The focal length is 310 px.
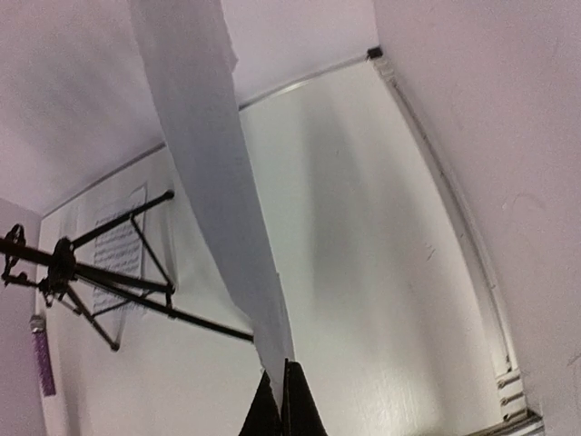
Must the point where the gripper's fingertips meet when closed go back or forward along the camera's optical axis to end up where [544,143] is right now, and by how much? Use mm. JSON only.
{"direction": "forward", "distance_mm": 111}

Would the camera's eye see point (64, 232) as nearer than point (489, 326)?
No

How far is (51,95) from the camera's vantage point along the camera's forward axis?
1.627 ft

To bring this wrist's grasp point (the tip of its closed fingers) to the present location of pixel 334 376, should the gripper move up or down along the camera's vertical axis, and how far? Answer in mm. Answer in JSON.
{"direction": "down", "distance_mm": 185}

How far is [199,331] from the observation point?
522 millimetres

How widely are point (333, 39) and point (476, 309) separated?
0.56 m

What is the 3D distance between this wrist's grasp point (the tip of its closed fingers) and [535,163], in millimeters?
296

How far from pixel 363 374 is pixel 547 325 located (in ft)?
0.87

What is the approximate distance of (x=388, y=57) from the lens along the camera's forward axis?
56.8 centimetres

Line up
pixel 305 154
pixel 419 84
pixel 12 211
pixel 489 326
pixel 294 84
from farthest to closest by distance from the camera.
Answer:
1. pixel 12 211
2. pixel 294 84
3. pixel 305 154
4. pixel 419 84
5. pixel 489 326

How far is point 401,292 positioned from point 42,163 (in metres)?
0.89

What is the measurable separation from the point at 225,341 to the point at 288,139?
0.39 m

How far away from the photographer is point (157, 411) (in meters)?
0.50

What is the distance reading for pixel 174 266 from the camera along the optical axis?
584 millimetres

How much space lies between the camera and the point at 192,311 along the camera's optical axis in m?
0.54

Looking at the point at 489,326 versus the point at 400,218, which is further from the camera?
the point at 400,218

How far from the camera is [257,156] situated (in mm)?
599

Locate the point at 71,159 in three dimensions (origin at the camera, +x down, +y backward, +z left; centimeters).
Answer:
(-15.6, -68.2, 56.2)

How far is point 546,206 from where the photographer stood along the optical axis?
22.9 cm

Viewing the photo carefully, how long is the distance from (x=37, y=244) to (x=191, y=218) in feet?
2.22

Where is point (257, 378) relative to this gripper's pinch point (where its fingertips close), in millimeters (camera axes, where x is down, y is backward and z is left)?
(207, -369, 43)

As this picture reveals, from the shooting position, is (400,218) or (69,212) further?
(69,212)

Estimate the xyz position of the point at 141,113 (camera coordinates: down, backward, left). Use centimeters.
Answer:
(-23.6, -62.2, 32.0)

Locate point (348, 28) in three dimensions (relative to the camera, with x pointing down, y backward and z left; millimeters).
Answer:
(-383, -541, -129)

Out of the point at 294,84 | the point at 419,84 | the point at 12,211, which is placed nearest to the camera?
the point at 419,84

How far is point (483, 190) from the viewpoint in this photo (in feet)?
1.21

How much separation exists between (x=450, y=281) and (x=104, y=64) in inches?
28.04
